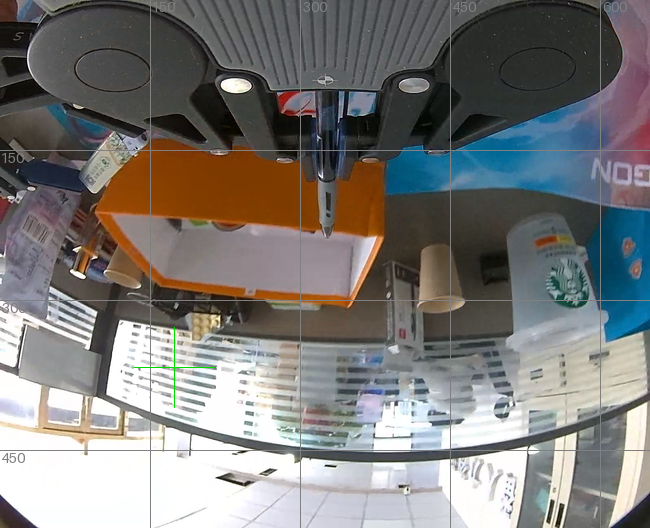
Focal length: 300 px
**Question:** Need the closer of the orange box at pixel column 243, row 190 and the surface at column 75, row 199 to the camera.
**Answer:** The orange box at pixel column 243, row 190.

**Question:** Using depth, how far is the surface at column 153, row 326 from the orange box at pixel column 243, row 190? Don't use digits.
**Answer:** Fifty-two centimetres.

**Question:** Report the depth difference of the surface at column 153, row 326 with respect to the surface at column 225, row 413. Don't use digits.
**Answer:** Ten centimetres.

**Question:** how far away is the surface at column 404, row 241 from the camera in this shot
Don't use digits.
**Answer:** Forty-six centimetres.

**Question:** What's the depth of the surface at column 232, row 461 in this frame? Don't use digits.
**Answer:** Four hundred twenty-two centimetres.

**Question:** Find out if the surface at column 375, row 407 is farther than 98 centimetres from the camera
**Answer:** No.

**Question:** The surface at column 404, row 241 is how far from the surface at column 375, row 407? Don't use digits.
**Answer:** Twenty-nine centimetres.

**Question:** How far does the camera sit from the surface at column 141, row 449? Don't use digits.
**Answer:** Three hundred sixty-three centimetres.

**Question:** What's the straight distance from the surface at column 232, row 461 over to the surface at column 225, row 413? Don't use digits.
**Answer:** Five hundred twenty-nine centimetres.

